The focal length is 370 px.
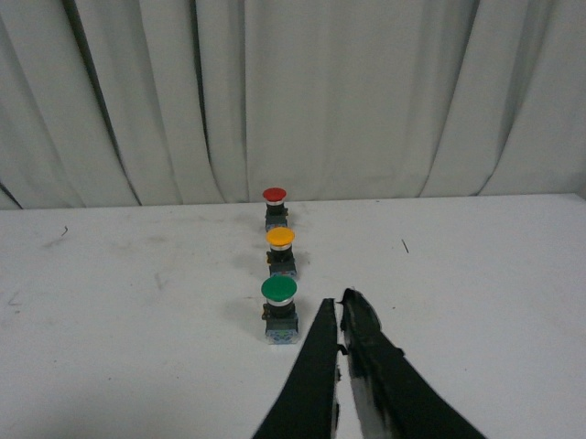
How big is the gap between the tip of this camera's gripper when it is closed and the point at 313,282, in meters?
0.41

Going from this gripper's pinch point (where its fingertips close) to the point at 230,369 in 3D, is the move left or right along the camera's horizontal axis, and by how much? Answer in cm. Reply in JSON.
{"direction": "left", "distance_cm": 7.6}

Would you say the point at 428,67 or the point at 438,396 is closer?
the point at 438,396

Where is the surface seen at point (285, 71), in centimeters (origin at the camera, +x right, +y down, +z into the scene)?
(-1.3, -23.6, 56.4)

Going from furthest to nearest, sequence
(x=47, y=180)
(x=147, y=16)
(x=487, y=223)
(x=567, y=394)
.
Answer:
1. (x=47, y=180)
2. (x=487, y=223)
3. (x=147, y=16)
4. (x=567, y=394)

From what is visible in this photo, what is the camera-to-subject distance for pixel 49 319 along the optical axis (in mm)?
463

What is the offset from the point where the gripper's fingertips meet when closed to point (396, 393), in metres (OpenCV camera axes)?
(0.011, 0.008, -0.035)

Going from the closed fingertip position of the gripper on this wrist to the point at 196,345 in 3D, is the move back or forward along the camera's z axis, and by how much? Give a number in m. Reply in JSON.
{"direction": "forward", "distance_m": 0.322}

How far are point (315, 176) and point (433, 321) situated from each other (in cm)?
33.9

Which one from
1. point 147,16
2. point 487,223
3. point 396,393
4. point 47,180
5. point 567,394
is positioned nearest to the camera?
point 396,393

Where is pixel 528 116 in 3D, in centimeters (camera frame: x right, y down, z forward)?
(39.0, -17.8, 59.8)

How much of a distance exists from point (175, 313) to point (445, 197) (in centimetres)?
54.1

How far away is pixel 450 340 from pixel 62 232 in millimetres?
640

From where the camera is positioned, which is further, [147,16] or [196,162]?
[196,162]

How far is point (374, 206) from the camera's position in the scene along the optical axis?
69.1cm

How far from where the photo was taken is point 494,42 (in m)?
0.54

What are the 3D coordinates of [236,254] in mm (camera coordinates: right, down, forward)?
(-89, 48, 571)

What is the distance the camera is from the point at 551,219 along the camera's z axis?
0.64 meters

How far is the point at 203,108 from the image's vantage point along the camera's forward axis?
597 mm

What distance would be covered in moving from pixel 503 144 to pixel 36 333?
0.77m

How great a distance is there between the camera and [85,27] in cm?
50.5

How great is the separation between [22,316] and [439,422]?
1.841 feet

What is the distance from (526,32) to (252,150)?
0.46m

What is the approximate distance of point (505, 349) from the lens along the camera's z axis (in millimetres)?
406

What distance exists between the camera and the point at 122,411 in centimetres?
35.6

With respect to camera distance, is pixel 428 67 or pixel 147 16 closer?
pixel 147 16

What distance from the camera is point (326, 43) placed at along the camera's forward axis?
54.2 centimetres
